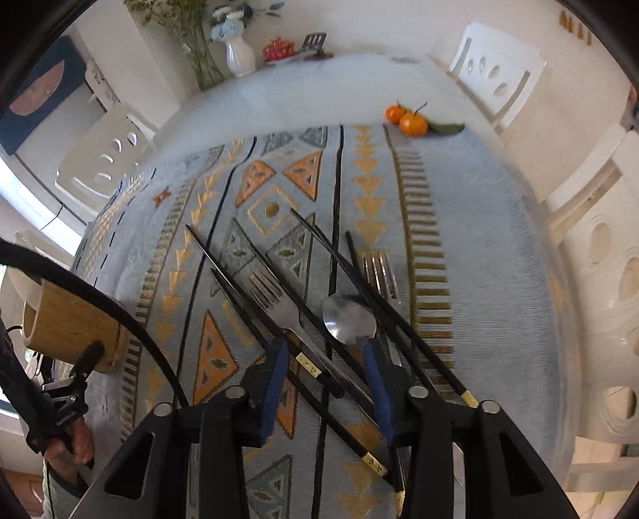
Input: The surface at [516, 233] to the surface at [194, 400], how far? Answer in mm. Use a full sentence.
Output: The vector from the surface at [516, 233] to the surface at [194, 400] has a length of 319 mm.
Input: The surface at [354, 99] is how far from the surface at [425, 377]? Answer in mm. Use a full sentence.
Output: The distance of the surface at [425, 377] from the surface at [354, 99] is about 421 mm.
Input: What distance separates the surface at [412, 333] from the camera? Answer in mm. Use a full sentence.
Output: The z-distance from the camera to the surface at [412, 333] is 154 mm.
